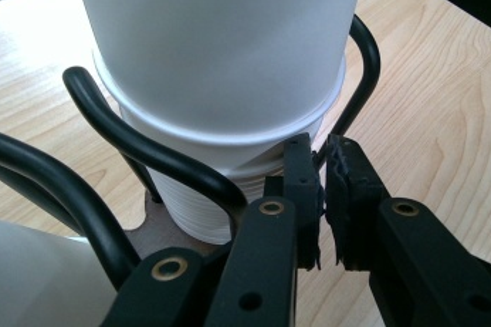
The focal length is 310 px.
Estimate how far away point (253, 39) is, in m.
0.068
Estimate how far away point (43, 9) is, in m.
0.259
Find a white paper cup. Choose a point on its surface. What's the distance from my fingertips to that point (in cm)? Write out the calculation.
Where the fingertips would meet: pixel (315, 161), depth ≈ 11.2 cm
White paper cup: pixel (220, 63), depth ≈ 7.1 cm
Ahead = object depth − fingertip depth = 7.1 − 11.2 = -4.1 cm
Right of the fingertips ≈ -2.6 cm
Down from the fingertips ≈ -2.4 cm
Straight-line distance = √(ahead² + right² + down²) = √((-4.1)² + (-2.6)² + (-2.4)²) = 5.4 cm
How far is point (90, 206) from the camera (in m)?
0.063
